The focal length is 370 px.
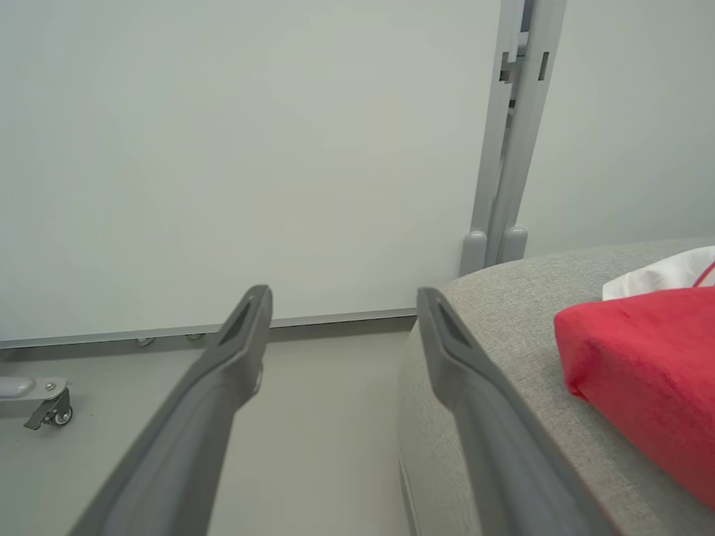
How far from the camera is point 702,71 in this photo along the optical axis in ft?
1.682

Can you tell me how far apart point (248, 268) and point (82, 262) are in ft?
0.915

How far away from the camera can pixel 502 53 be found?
1.594 feet

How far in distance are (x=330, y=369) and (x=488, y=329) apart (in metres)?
0.440

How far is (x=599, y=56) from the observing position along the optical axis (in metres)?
0.494

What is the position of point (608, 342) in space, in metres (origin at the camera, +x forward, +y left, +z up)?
(0.182, -0.121, -0.036)

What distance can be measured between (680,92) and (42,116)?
2.904 ft

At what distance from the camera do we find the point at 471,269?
651 mm

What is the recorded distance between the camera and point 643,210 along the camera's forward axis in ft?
2.071

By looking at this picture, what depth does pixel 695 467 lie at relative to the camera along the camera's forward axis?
149 mm

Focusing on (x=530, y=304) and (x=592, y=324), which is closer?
(x=592, y=324)

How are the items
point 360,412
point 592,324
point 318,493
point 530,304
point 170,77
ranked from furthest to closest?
point 360,412 > point 318,493 > point 170,77 > point 530,304 > point 592,324

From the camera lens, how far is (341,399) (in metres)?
0.628

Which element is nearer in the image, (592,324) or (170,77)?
(592,324)

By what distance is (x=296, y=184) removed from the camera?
1.789ft

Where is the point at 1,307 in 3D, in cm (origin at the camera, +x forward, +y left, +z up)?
(60.6, 65.2, -7.2)

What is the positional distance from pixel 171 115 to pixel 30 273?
15.49 inches

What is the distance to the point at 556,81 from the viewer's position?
508 mm

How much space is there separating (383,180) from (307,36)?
0.218 m

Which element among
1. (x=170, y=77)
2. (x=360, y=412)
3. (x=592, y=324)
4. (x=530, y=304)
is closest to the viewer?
(x=592, y=324)

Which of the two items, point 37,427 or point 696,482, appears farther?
point 37,427

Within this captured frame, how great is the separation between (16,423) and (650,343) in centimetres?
88.7

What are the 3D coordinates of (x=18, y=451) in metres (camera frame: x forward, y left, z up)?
(0.547, 0.563, -0.307)
